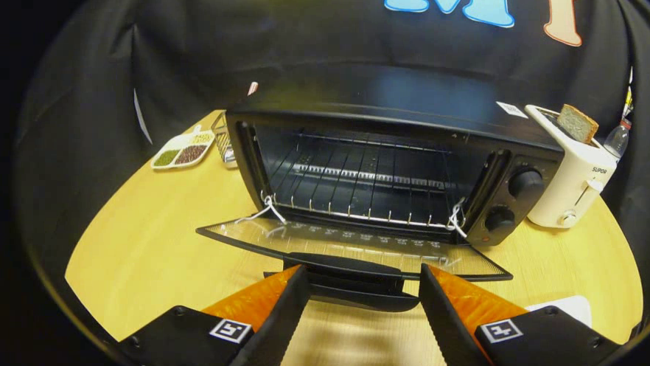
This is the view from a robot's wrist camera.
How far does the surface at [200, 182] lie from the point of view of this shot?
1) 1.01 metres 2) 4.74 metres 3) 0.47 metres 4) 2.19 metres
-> 3
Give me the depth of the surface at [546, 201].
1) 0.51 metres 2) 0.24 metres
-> 2
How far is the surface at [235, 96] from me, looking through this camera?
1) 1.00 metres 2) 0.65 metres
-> 2
